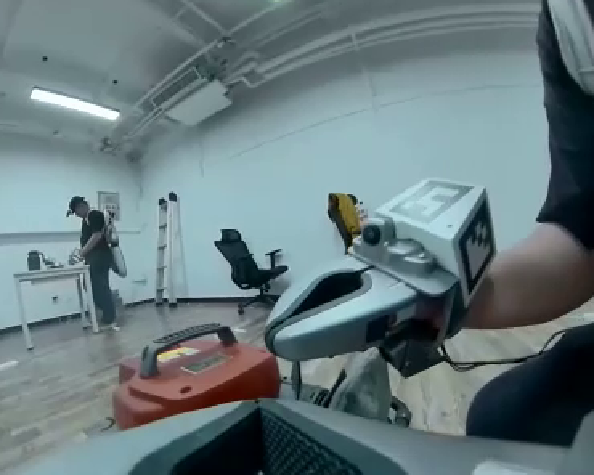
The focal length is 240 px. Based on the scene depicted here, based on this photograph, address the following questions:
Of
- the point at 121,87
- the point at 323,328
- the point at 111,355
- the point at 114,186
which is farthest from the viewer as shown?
the point at 114,186

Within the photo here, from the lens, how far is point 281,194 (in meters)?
3.196

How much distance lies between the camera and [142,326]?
95.61 inches

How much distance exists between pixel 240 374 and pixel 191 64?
3670mm

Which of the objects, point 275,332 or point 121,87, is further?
point 121,87

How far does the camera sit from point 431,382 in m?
0.811

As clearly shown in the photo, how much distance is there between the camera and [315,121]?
2987mm

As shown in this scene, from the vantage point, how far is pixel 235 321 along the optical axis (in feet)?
7.476

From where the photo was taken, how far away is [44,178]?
2932mm

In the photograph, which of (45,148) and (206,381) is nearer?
(206,381)

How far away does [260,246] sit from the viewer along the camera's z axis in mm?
3338

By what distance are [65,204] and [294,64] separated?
4429 millimetres

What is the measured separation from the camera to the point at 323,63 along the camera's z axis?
289.2cm

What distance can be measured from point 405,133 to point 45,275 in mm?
4183

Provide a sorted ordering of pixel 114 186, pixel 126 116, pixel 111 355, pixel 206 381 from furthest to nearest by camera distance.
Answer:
pixel 114 186 > pixel 126 116 > pixel 111 355 > pixel 206 381

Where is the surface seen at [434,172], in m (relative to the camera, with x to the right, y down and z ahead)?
(1.445, -0.711, 2.481)

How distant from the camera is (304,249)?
308.8cm

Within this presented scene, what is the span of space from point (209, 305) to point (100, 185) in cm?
343.5

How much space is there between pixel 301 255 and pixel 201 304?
181.7 cm

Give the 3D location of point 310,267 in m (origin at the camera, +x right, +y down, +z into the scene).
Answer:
(0.177, 0.371, 3.062)

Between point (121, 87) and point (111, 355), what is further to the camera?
point (121, 87)

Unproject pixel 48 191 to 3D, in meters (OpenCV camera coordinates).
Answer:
(-4.278, -1.052, 2.992)

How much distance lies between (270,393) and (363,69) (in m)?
3.409
